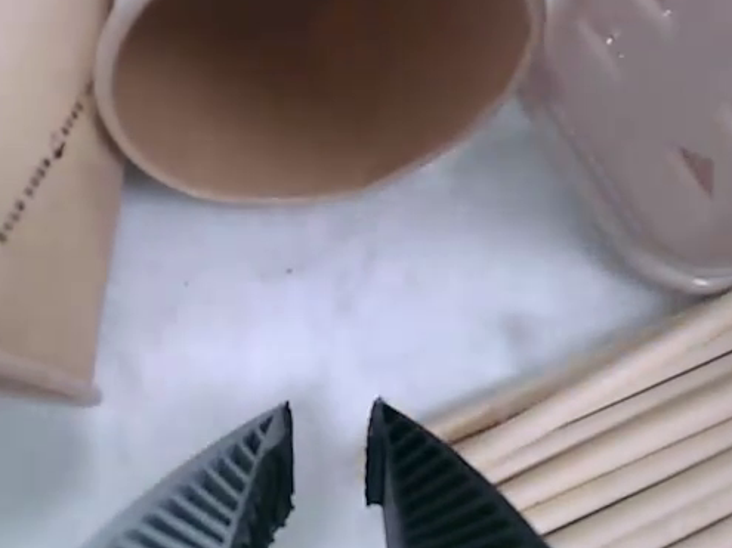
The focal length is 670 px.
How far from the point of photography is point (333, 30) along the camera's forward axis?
0.141m

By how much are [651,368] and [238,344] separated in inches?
3.23

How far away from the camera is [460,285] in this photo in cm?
14.0

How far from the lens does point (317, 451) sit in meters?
0.136

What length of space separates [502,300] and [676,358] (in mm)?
35

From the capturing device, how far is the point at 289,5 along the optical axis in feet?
0.465

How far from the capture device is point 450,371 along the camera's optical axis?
0.443ft

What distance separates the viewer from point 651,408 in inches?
5.36

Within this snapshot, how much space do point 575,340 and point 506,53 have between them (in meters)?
0.058

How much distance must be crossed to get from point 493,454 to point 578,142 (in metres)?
0.067

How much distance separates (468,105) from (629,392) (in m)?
0.064

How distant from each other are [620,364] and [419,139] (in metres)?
0.059

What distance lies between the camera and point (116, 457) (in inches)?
5.34

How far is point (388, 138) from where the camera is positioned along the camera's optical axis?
0.448ft

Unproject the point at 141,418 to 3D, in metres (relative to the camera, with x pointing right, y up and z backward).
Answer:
(-0.047, -0.030, -0.137)

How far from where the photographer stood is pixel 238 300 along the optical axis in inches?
5.52

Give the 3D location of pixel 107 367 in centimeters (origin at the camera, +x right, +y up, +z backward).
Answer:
(-5.4, -2.0, -13.8)

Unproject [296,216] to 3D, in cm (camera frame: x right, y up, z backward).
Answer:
(-1.5, 1.2, -14.3)
